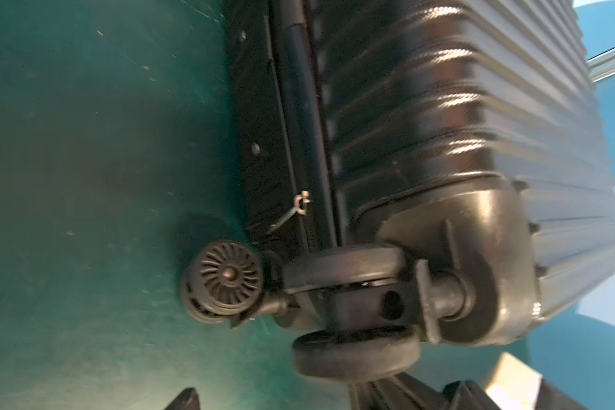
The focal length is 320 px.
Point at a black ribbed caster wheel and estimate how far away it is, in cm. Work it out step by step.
Pixel: (221, 286)
Edges: (191, 315), (253, 252)
Span in pixels = sqrt((253 - 191)^2 + (315 - 252)^2) = 88 px
Real span: about 6.4 cm
Distance from the camera = focal length * real span / span in pixels = 320 * 6.4 / 88 = 23.3 cm
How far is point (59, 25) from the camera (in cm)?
22.3
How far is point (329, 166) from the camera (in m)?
0.165
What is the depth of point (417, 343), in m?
0.117
